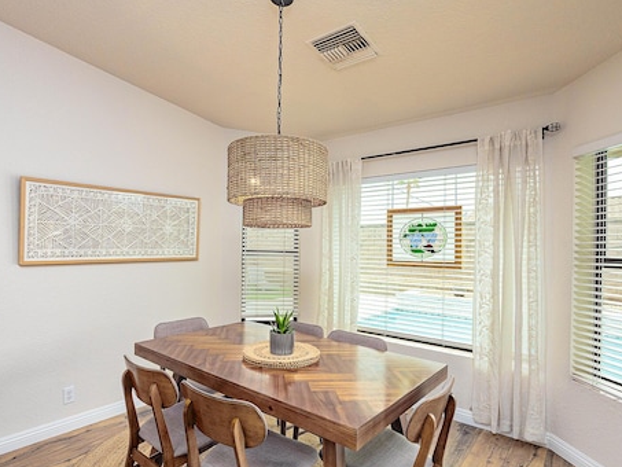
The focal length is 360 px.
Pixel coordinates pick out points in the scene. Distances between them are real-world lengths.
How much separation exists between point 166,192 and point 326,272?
1752mm

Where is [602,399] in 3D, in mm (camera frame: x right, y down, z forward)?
(1813, 1043, 2317)

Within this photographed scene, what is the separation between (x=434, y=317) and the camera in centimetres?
323

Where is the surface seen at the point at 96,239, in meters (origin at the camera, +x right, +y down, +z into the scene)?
(-1.69, 0.05, 2.70)

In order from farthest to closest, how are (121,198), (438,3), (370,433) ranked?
(121,198) → (438,3) → (370,433)

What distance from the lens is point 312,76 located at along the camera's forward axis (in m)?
2.64

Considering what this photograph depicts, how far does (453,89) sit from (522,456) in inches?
105

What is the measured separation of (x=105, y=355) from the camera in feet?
9.09

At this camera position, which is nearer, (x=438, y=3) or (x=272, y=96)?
(x=438, y=3)

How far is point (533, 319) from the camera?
107 inches

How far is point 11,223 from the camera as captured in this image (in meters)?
2.29

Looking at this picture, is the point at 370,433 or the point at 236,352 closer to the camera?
the point at 370,433

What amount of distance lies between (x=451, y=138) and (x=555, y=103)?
73 cm

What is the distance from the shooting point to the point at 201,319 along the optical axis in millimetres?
2786

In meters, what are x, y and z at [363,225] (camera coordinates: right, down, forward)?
(0.51, -0.07, 3.62)

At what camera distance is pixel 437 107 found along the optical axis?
3.11m

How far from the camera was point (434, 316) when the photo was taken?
323cm

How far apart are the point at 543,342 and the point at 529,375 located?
0.26 meters

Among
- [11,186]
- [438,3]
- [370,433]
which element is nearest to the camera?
[370,433]

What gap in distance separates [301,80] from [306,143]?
3.65 feet

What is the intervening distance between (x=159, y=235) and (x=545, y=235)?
123 inches

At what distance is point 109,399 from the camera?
2.78m

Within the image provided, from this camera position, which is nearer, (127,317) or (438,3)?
(438,3)
